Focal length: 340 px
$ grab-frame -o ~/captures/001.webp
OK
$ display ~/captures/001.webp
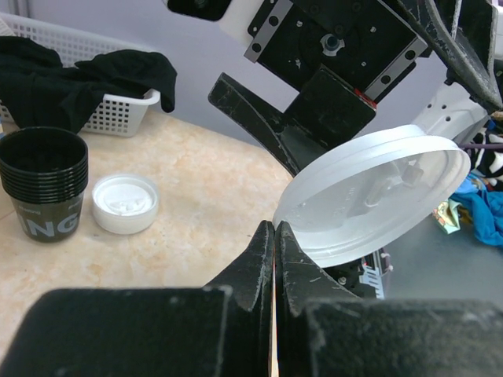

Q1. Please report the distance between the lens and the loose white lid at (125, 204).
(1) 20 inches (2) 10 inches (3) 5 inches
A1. (1) 20 inches

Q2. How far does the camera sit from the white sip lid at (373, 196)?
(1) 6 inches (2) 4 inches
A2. (1) 6 inches

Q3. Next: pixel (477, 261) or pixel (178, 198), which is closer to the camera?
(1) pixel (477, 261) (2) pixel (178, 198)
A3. (2) pixel (178, 198)

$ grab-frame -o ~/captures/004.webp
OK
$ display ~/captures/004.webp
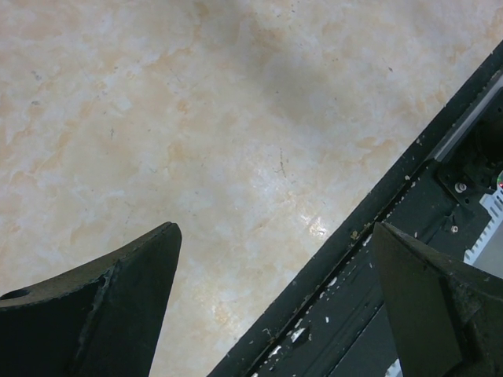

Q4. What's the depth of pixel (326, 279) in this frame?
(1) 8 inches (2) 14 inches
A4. (2) 14 inches

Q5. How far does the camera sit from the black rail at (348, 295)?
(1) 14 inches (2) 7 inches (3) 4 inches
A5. (1) 14 inches

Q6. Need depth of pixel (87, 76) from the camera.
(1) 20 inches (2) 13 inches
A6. (2) 13 inches

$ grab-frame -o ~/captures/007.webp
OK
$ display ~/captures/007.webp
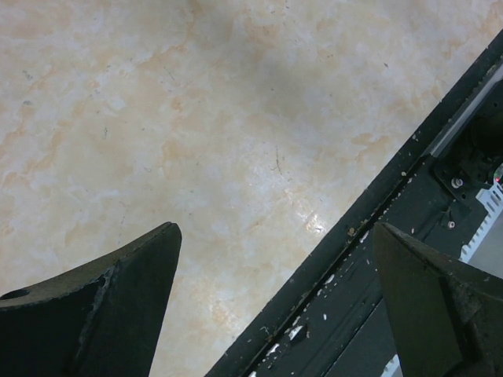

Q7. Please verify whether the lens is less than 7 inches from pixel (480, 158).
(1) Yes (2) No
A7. (2) No

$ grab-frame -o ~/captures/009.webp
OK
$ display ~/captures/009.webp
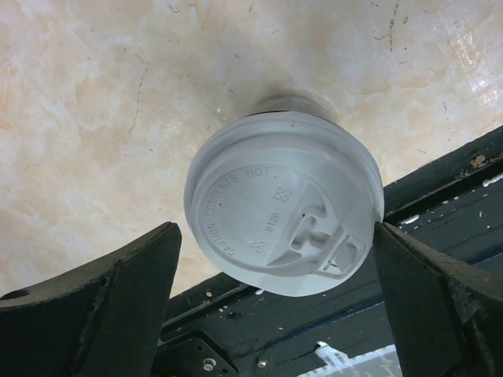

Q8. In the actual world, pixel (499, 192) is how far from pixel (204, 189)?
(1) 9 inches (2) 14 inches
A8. (1) 9 inches

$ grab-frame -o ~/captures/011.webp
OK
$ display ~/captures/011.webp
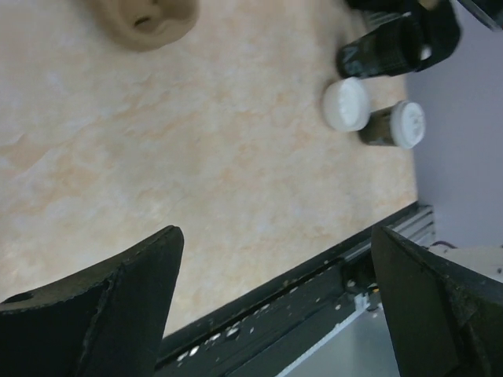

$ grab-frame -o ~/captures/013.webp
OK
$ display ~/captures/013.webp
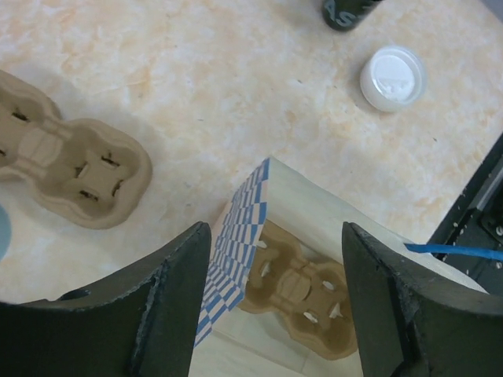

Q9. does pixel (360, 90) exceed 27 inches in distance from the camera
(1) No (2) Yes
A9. (1) No

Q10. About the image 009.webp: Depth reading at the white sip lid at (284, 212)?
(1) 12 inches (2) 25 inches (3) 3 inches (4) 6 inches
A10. (4) 6 inches

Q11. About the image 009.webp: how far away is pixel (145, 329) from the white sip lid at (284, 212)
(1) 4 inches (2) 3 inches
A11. (2) 3 inches

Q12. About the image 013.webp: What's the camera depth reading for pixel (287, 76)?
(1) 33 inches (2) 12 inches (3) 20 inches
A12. (3) 20 inches

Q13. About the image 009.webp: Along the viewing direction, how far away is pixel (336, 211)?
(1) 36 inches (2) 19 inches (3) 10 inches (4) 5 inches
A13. (4) 5 inches

